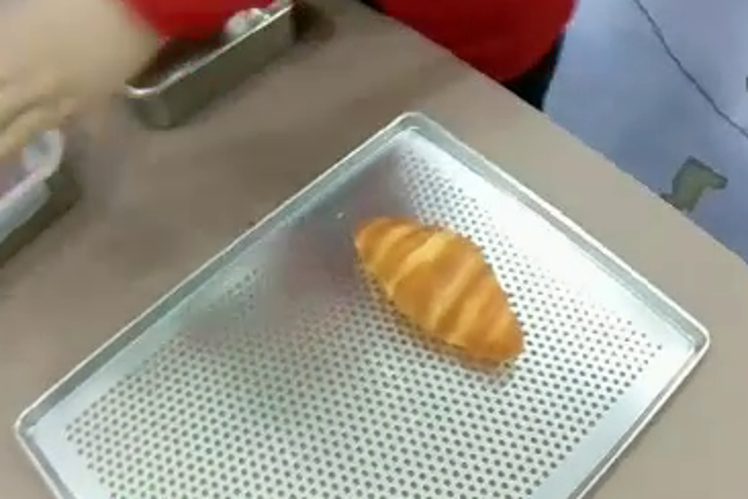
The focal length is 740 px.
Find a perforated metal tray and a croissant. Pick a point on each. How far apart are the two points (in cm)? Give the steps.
Perforated metal tray: at (356, 479), depth: about 46.8 cm
Croissant: at (438, 279), depth: about 48.3 cm
Difference in the image plane: about 14.0 cm
Depth difference = 48.3 - 46.8 = 1.5 cm
Distance = sqrt(difference in the image plane^2 + depth difference^2) = sqrt(14.0^2 + 1.5^2) = 14.1 cm
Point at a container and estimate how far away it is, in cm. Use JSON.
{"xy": [189, 74], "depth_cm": 57.7}
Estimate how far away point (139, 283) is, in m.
0.543
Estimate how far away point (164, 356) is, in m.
0.512
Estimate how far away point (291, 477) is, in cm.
47.0
